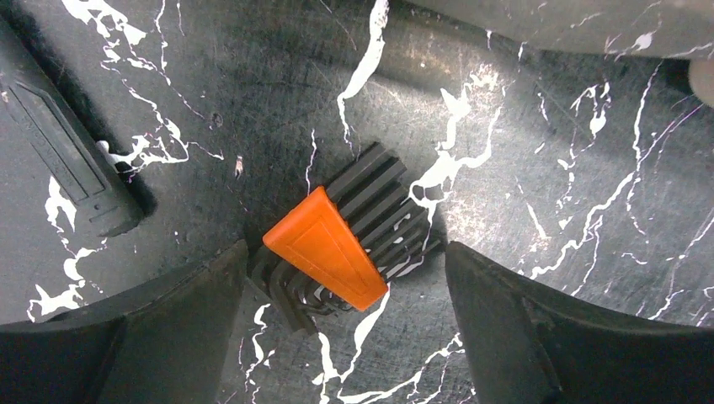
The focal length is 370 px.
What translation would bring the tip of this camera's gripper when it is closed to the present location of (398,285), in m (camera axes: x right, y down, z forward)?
(0.024, 0.018, 0.011)

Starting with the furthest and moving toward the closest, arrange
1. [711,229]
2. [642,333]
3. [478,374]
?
[711,229], [478,374], [642,333]

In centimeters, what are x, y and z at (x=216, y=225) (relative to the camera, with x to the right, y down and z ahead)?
(-5.4, 0.8, 14.6)

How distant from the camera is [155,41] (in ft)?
0.40

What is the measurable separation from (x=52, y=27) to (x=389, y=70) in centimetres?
11.5

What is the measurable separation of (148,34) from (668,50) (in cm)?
18.2

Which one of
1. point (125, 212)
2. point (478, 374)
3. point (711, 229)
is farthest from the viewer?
point (711, 229)

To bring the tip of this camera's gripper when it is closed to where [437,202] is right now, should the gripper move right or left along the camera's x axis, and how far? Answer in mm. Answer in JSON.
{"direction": "right", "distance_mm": 38}

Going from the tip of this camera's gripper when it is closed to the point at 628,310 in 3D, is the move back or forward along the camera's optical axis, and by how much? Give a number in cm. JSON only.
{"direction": "forward", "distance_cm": 2.1}

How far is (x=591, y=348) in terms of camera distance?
0.06 m

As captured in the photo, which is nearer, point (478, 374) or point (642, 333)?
point (642, 333)

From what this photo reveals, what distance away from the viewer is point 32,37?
12.1cm

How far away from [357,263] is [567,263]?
0.314 ft

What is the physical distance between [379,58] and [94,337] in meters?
0.11

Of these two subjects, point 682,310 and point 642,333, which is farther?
point 682,310

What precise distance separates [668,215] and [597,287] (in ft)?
0.14

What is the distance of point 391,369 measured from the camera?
17.6 cm

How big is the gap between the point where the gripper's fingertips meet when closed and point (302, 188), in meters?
0.03

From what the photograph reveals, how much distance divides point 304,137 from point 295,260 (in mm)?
46

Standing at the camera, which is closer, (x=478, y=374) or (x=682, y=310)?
(x=478, y=374)

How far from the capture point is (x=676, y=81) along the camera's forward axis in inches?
5.37

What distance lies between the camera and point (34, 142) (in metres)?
0.12

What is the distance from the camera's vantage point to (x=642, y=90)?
0.14 m

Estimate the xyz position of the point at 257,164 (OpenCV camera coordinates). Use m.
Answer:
(-0.036, -0.016, 0.139)

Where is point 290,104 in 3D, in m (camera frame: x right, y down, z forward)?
(-0.022, -0.037, 0.132)

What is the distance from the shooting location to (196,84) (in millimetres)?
129

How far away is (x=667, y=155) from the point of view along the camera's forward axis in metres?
0.15
